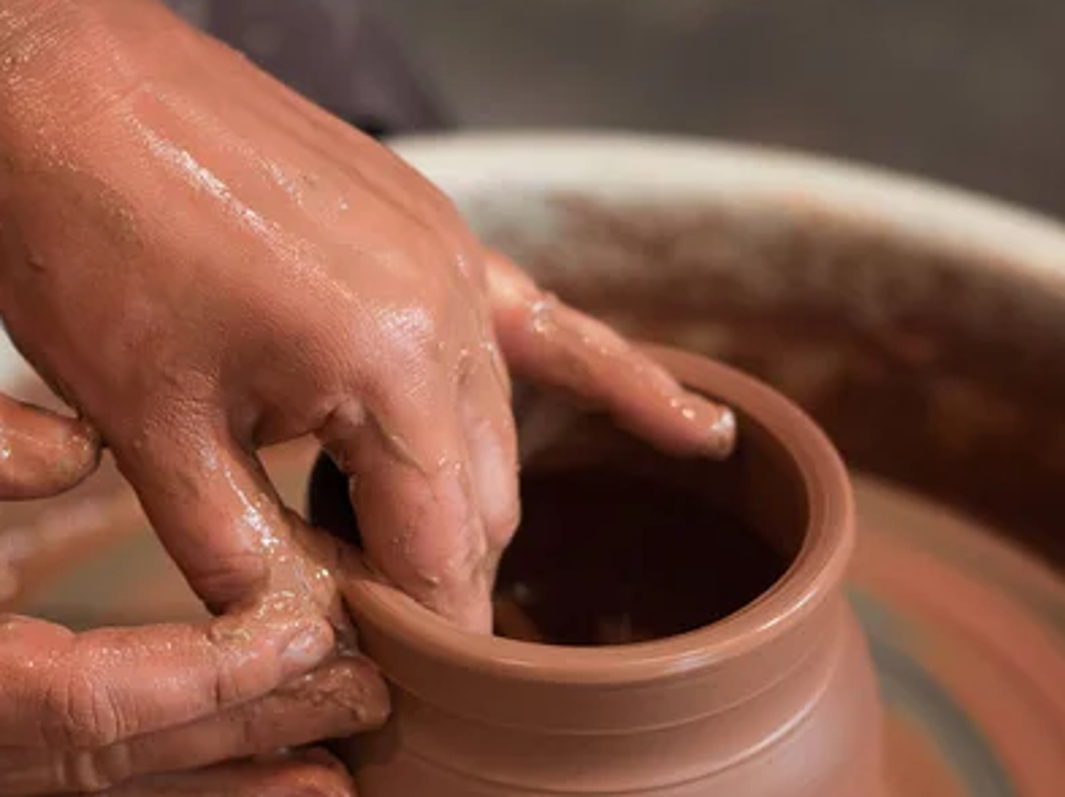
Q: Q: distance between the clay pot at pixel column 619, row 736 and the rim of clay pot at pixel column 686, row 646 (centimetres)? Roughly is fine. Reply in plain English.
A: They're about 2cm apart.
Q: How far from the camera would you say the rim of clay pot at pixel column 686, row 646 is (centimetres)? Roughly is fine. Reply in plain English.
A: Depth: 46cm.
